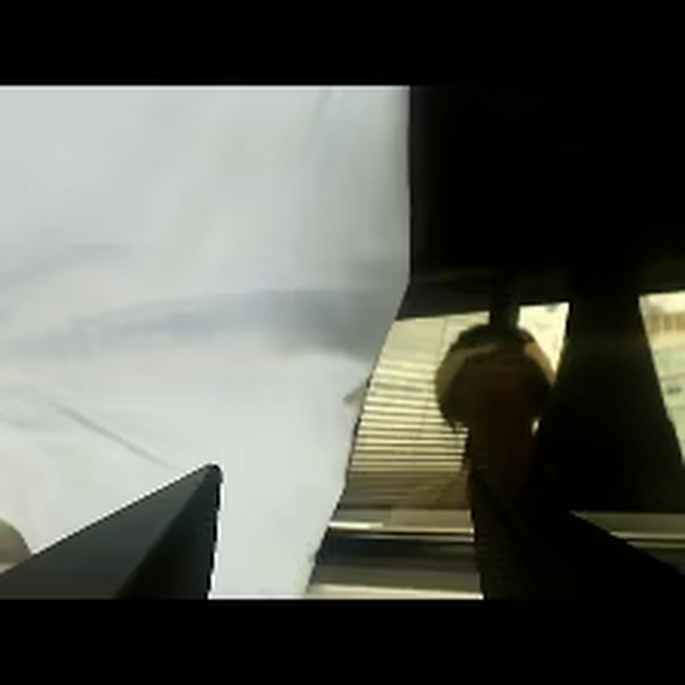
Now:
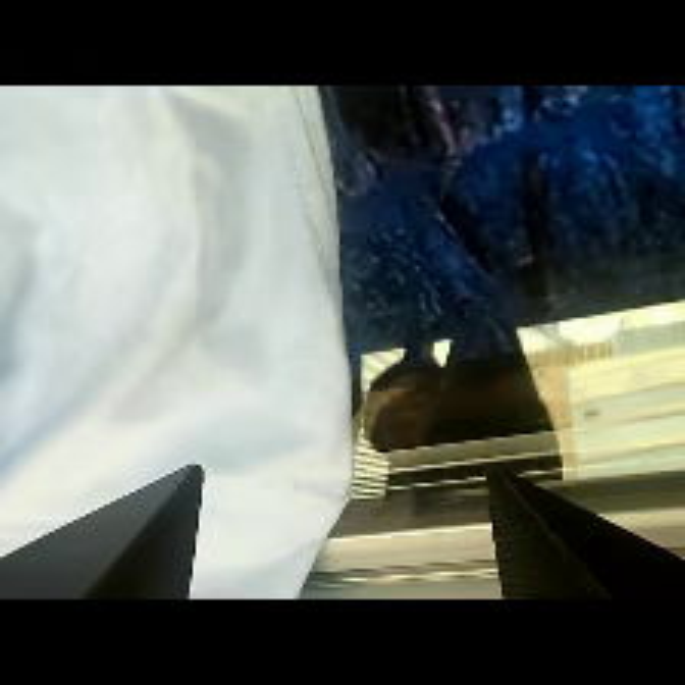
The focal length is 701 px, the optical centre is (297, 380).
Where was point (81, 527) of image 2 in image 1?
on the gripper
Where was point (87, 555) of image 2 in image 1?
on the gripper
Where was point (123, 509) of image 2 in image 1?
on the gripper
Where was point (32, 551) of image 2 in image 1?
on the gripper
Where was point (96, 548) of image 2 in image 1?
on the gripper
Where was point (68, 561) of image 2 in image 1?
on the gripper
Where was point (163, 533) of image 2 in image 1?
on the gripper
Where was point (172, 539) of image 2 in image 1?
on the gripper
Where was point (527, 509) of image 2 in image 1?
on the gripper
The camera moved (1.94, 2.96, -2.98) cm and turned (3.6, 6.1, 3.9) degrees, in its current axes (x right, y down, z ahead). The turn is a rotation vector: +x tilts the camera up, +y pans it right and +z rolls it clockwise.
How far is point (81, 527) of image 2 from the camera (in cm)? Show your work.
In image 1: it moves with the camera, so can't triangulate
Depth by eye: about 12.9 cm
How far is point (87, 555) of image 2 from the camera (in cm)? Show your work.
In image 1: it moves with the camera, so can't triangulate
Depth by eye: about 11.8 cm
